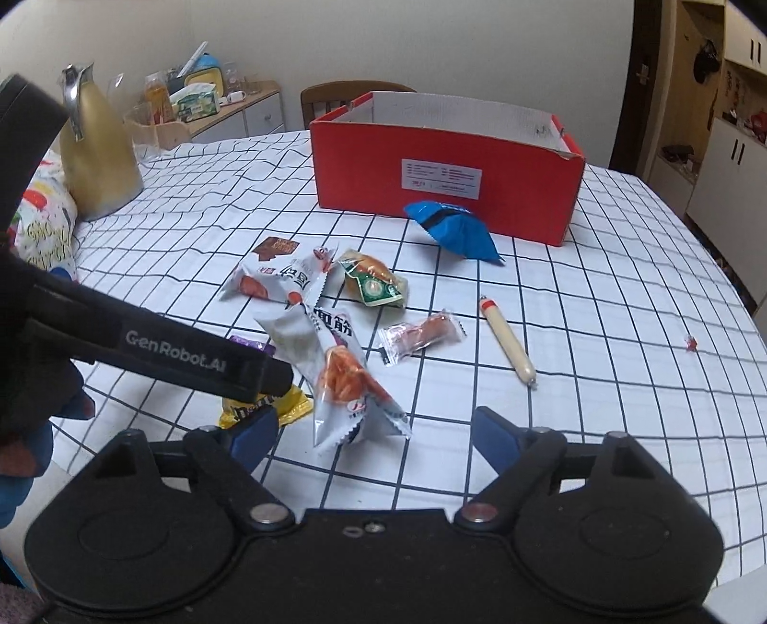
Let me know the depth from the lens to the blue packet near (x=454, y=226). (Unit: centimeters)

Estimated at 28.0 cm.

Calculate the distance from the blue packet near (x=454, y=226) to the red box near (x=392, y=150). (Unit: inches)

Estimated: 4.1 in.

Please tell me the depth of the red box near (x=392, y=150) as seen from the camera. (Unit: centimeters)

Somewhere near 31.3 cm.

